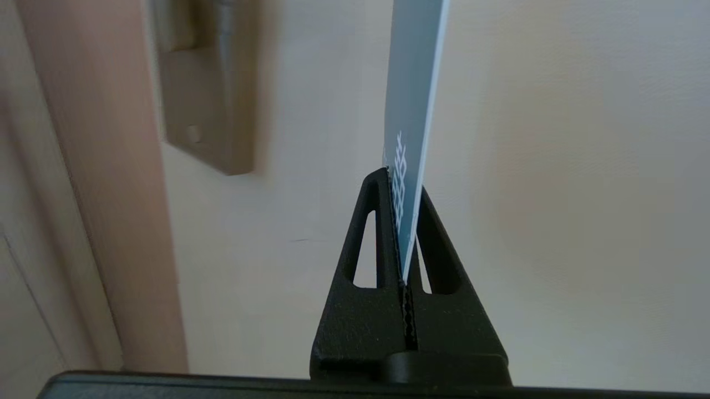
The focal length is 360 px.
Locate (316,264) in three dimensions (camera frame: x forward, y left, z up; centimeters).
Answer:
(23.6, 2.6, -4.2)

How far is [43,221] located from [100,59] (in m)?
0.325

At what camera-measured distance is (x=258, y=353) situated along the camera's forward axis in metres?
0.343

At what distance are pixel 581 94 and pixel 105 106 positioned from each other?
1.612ft

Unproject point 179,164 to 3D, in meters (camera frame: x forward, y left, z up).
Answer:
(0.297, 0.148, 0.031)

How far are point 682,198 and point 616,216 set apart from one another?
1.9 cm

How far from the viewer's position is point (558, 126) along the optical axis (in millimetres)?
126

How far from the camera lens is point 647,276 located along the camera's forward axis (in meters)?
0.133

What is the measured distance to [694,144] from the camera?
109 mm

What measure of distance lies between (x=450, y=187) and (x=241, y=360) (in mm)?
324

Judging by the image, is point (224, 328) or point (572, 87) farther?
point (224, 328)

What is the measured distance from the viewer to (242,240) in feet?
0.905

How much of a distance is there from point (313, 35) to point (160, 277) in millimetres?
507

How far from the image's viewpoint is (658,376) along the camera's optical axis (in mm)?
147

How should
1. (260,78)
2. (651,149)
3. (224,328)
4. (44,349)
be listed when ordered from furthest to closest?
(44,349) → (224,328) → (260,78) → (651,149)

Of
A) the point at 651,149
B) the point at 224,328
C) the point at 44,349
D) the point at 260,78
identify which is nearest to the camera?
the point at 651,149

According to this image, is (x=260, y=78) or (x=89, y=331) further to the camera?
(x=89, y=331)

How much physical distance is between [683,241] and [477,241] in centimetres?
7.1

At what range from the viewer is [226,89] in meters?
0.202

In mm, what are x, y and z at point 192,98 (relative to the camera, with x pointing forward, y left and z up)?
(221, 102, 64)

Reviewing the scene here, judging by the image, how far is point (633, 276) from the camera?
0.135 m

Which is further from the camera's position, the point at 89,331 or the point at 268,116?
the point at 89,331

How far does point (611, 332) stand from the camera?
0.489ft
